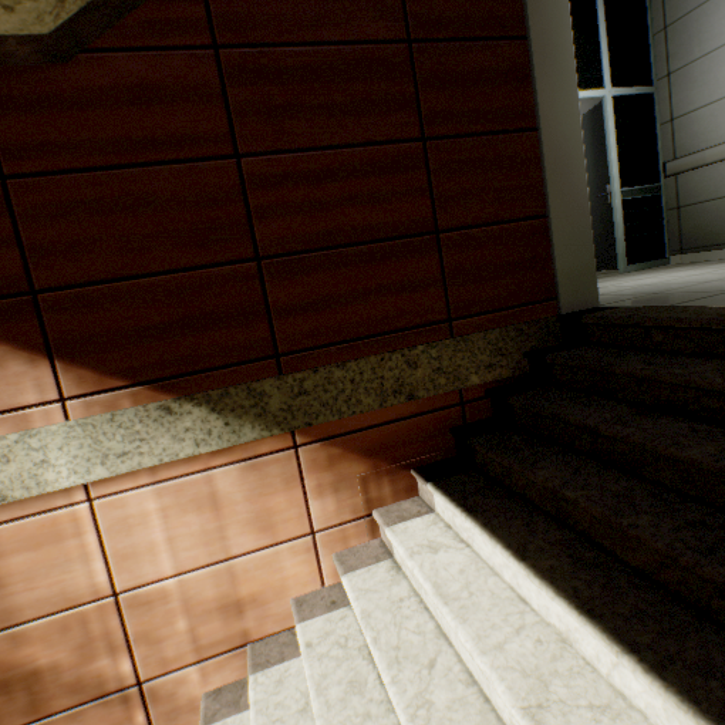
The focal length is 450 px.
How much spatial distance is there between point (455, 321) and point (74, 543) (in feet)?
7.39

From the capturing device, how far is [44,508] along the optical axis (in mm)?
2142

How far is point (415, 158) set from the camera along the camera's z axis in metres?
2.45

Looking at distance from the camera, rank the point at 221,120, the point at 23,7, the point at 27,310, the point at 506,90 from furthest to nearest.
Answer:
the point at 506,90 > the point at 221,120 > the point at 27,310 > the point at 23,7

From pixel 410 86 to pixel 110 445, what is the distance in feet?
7.82

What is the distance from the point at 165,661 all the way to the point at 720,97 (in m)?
6.70

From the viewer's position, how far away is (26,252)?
2.00m

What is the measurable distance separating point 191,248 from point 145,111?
0.64 m

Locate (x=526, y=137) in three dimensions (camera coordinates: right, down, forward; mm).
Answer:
(962, -1321, 2625)

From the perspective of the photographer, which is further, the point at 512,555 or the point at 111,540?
the point at 111,540

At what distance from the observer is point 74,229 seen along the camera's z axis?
80.4 inches

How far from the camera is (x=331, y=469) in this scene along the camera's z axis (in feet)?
8.27

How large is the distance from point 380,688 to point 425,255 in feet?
6.72

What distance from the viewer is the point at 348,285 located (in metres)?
2.43

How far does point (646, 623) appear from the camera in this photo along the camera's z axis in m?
1.33

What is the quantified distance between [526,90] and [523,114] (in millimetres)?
137

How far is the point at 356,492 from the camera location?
2.58 meters

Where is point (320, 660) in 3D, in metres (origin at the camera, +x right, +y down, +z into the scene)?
(-0.19, 1.33, 2.08)

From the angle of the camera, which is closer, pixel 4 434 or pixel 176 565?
pixel 4 434

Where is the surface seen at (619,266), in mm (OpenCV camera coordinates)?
(3035, -1141, 5351)

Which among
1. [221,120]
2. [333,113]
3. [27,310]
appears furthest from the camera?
[333,113]

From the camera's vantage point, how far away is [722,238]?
192 inches
